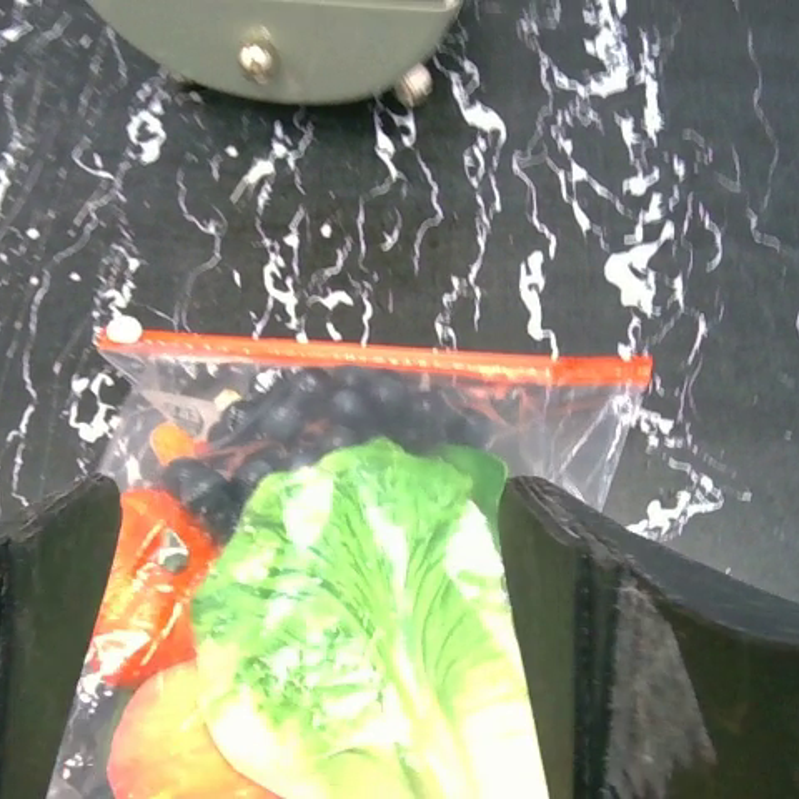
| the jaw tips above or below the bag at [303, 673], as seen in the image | above |
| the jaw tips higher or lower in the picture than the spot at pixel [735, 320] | lower |
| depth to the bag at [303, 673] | 23.0 centimeters |
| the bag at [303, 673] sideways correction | left by 0.6 centimeters |
